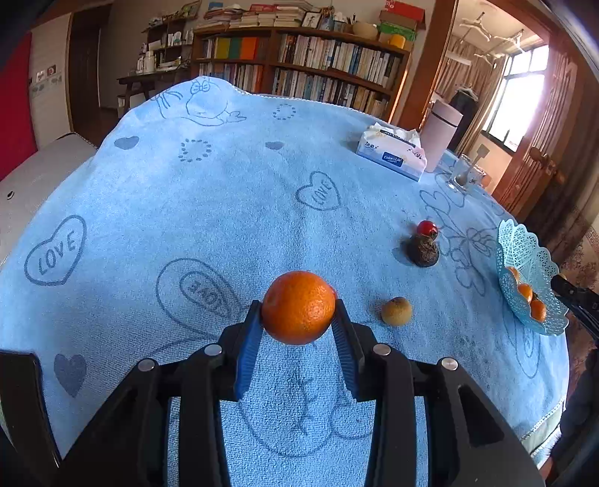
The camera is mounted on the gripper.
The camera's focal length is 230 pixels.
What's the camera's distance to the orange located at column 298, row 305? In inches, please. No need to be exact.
4
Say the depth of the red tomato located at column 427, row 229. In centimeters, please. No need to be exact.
25
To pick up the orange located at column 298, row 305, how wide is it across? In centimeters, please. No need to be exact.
3
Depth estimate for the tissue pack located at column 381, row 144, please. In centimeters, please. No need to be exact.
35
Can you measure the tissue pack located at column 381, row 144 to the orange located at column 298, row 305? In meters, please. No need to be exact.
0.35
